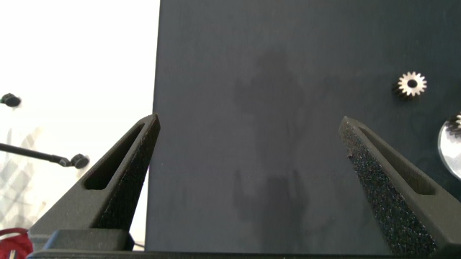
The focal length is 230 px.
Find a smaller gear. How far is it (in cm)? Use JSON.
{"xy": [412, 86], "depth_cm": 39.5}
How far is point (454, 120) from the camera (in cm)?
37.2
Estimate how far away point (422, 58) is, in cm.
41.6
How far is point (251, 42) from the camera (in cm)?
48.5
